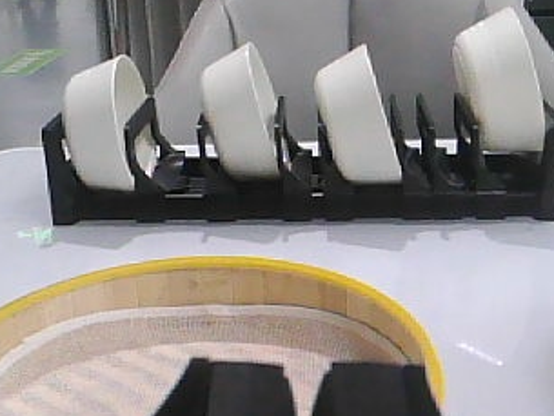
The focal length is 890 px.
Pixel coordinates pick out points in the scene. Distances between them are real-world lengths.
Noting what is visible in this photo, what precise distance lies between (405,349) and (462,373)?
0.301ft

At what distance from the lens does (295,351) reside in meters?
0.467

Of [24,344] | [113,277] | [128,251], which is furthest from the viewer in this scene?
[128,251]

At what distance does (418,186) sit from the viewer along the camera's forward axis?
2.318 feet

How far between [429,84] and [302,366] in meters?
0.631

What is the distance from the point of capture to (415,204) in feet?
2.280

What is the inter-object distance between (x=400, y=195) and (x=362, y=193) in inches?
1.18

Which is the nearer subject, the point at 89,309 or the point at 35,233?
the point at 89,309

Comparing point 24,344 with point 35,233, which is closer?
point 24,344

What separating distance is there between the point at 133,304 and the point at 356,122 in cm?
26.1

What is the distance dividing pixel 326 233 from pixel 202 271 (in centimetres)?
20.8

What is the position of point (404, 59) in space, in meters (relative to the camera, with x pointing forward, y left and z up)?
(1.033, -0.148, 0.173)

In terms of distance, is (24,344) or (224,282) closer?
(24,344)

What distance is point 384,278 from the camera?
1.995ft

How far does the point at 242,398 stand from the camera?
0.104 m

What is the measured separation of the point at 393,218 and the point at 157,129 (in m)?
0.232

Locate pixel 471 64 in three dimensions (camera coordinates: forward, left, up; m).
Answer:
(0.687, -0.150, 0.111)

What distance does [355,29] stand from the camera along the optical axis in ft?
3.466

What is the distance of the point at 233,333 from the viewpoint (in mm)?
487

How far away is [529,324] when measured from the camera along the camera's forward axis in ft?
1.775

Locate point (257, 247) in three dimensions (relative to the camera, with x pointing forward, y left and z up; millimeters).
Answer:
(665, 15, -30)

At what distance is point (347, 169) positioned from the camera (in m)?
0.696

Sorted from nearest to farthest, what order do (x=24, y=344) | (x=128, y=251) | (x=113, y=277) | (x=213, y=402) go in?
(x=213, y=402) → (x=24, y=344) → (x=113, y=277) → (x=128, y=251)
